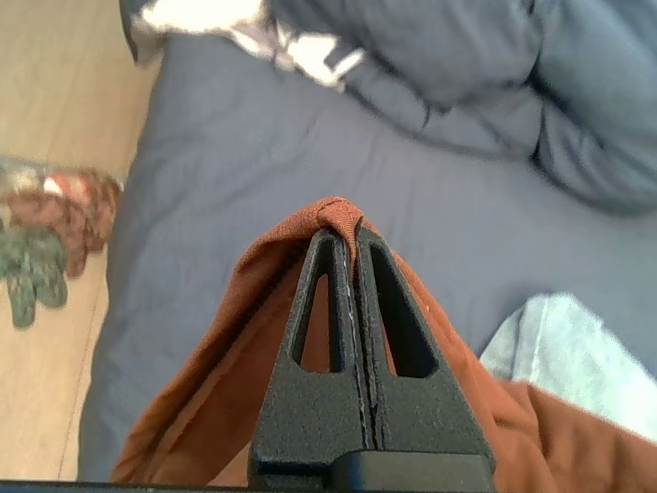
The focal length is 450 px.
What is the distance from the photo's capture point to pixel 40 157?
1259 millimetres

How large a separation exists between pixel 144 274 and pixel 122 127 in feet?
3.56

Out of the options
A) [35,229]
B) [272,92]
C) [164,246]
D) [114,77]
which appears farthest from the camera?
[114,77]

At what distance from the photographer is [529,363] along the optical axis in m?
0.62

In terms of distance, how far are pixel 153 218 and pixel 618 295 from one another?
2.618 ft

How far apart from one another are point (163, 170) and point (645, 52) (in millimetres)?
878

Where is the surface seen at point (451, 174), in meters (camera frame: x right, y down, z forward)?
(0.225, -0.132, 0.833)

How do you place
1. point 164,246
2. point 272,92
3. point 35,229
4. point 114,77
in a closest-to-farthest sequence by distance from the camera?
point 164,246, point 272,92, point 35,229, point 114,77

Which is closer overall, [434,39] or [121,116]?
[434,39]

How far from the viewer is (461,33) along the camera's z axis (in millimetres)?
789

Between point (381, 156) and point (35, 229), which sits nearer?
point (381, 156)

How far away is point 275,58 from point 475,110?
396 mm

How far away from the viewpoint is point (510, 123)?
892 millimetres

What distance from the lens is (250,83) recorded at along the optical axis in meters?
0.77

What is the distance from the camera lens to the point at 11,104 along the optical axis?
4.310ft

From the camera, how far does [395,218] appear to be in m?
0.73

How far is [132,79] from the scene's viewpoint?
1555 mm

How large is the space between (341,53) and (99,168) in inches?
34.45

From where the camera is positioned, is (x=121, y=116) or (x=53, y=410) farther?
(x=121, y=116)

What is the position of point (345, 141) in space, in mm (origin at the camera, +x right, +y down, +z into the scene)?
(28, -182, 776)

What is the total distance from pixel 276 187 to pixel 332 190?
84mm

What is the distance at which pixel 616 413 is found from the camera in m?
0.61

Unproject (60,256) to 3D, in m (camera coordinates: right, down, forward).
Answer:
(-0.686, 0.025, 1.104)
